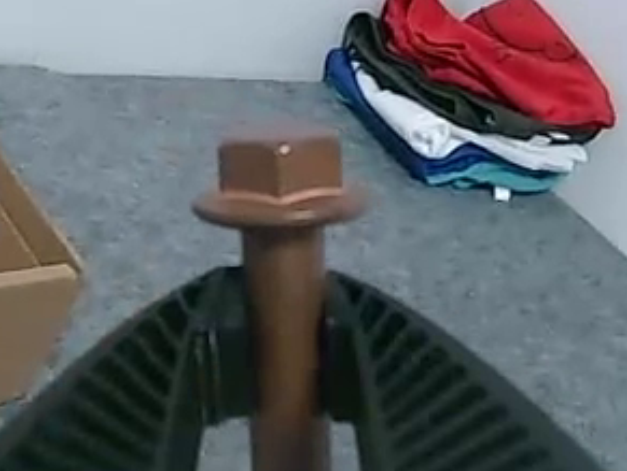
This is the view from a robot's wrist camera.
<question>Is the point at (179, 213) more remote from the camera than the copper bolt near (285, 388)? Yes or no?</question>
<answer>yes</answer>
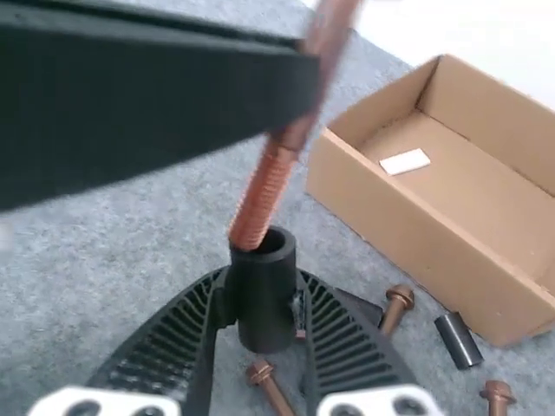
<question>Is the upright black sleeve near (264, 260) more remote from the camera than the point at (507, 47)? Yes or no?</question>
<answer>no</answer>
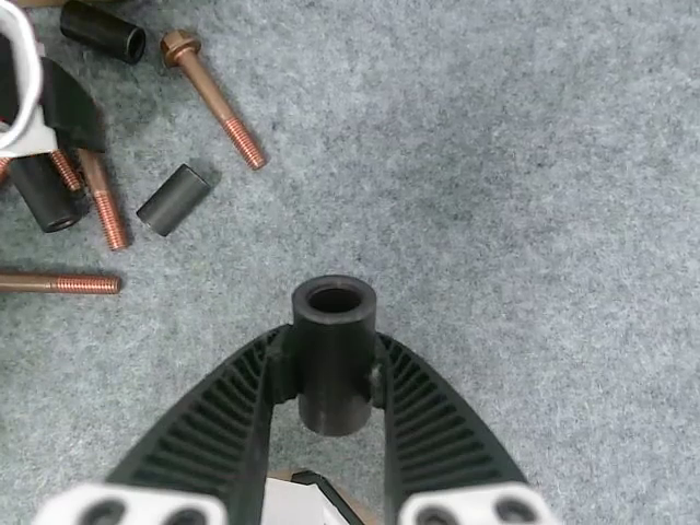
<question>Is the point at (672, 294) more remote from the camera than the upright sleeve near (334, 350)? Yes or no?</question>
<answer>yes</answer>
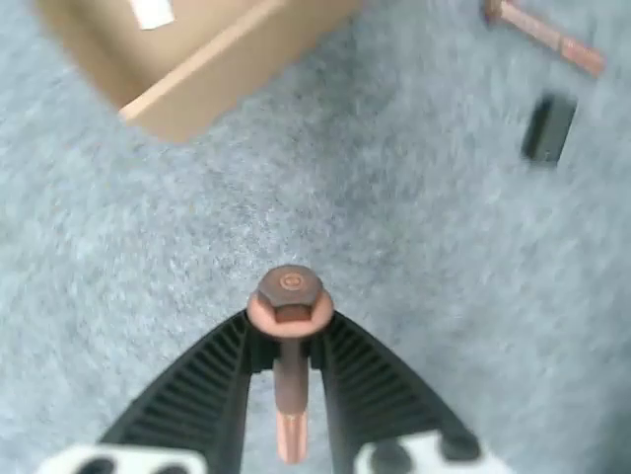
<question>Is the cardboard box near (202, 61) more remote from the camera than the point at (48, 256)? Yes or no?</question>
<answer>no</answer>
